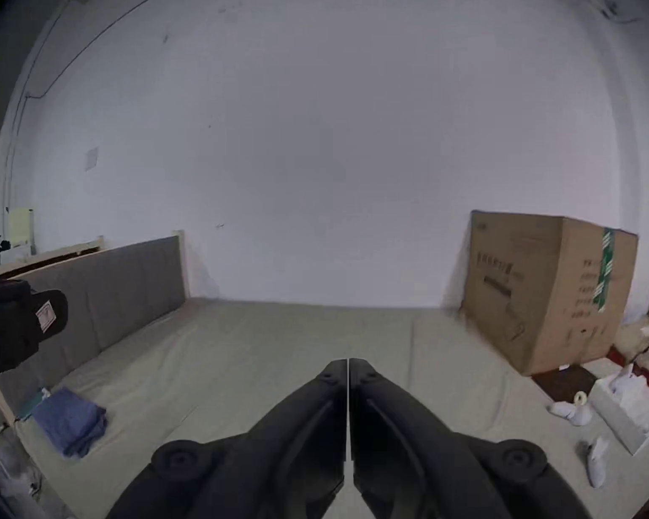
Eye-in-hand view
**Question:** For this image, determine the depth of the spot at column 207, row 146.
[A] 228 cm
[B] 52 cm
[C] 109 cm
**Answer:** C

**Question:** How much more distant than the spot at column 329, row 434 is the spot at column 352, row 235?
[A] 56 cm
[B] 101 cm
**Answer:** B

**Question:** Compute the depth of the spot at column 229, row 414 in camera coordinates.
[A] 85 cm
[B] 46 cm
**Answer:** B

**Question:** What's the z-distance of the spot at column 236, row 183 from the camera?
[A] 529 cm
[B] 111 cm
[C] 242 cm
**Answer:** B

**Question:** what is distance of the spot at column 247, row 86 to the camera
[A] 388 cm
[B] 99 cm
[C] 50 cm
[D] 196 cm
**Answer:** B

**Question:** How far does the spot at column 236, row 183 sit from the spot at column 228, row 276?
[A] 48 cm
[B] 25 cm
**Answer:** A

